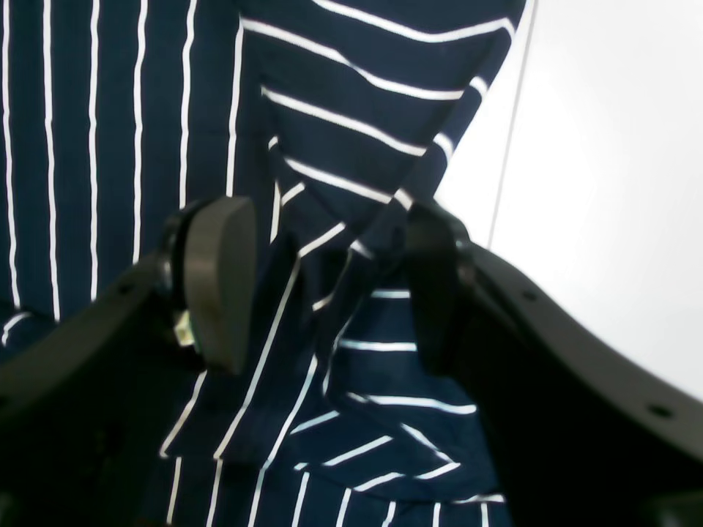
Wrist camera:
> I'm trying to figure out if the spot at (x=425, y=501) or the spot at (x=206, y=64) is closer to the camera. Which?
The spot at (x=206, y=64)
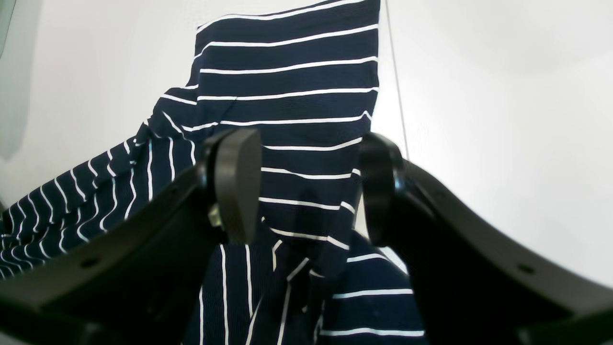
> I'm trying to figure out if the spot at (x=166, y=59) or the spot at (x=260, y=330) is closer to the camera. Which?
The spot at (x=260, y=330)
